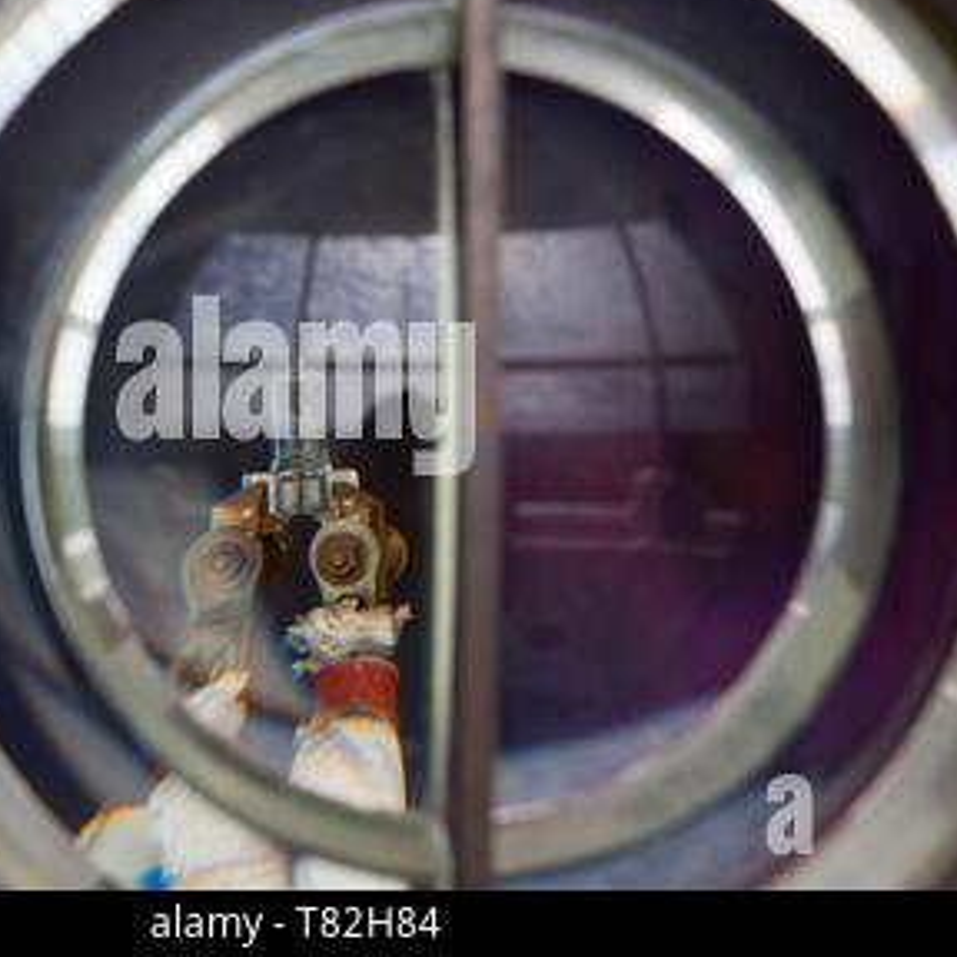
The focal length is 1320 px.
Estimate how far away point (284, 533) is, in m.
0.401
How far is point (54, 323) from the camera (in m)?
0.412
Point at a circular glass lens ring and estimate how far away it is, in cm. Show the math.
Location: (832, 350)
Endpoints: (61, 290), (885, 510)
Size in pixels = √((885 − 61)² + (510 − 290)²) = 853 px
Actual size ≈ 27.0 cm
Depth = focal length × actual size / size in pixels = 1320 × 27.0 / 853 = 41.8 cm
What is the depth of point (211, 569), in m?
0.410
